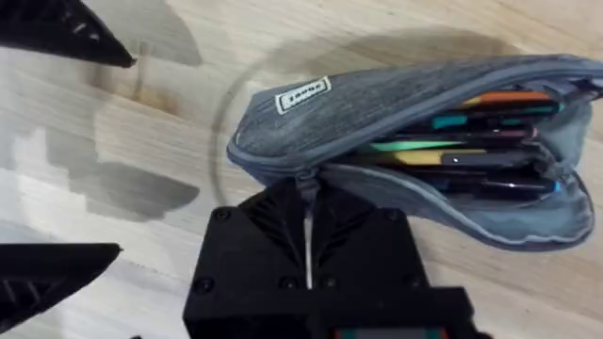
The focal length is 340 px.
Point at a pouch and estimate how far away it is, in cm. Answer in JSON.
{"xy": [311, 121], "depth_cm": 19.4}
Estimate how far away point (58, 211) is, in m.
0.292
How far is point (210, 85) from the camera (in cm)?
26.4
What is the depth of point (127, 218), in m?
0.291
